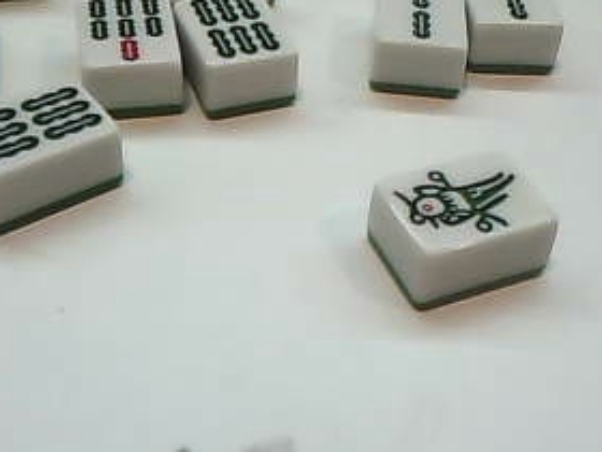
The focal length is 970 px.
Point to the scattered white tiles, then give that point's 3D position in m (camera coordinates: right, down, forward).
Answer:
(33, 156), at (-0.075, -0.020, 0.274)

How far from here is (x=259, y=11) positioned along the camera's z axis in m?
0.334

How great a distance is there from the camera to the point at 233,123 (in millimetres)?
324

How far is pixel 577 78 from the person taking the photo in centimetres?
35.5

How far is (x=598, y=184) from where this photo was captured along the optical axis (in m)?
0.313

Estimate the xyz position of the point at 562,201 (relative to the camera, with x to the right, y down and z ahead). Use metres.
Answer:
(0.082, -0.008, 0.306)

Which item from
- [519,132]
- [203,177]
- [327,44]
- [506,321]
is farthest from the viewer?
[327,44]

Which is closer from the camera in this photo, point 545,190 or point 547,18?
point 545,190

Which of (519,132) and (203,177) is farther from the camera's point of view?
(519,132)

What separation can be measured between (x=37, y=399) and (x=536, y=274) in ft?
0.456

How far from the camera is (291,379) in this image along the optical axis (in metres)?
0.252

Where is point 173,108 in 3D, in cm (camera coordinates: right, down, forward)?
(-4.3, -3.9, 32.3)

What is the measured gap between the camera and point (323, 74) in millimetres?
347

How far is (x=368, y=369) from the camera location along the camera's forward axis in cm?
25.6

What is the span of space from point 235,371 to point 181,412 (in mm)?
17

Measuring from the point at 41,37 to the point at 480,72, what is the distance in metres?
0.162

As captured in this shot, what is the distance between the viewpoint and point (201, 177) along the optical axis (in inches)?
11.95

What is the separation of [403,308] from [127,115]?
0.115 metres
